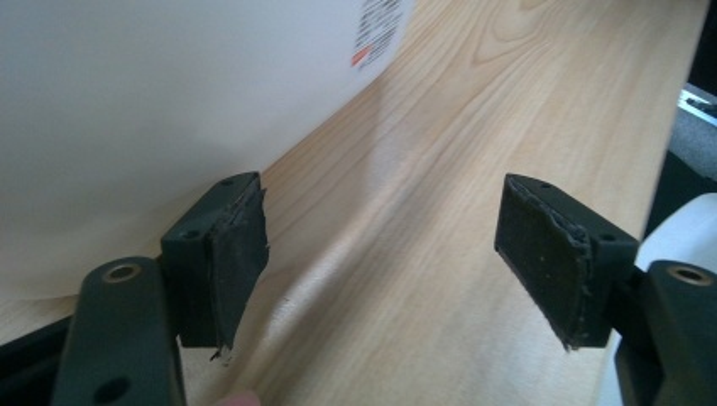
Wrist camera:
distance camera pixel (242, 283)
~8.3 centimetres
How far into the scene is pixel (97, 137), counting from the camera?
~6.7 centimetres
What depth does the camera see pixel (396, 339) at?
~11.7 centimetres
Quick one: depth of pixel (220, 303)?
~7.2 centimetres
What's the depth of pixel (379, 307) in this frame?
~12.1 centimetres
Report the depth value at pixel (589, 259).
~7.3 centimetres
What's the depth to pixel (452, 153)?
~15.7 centimetres
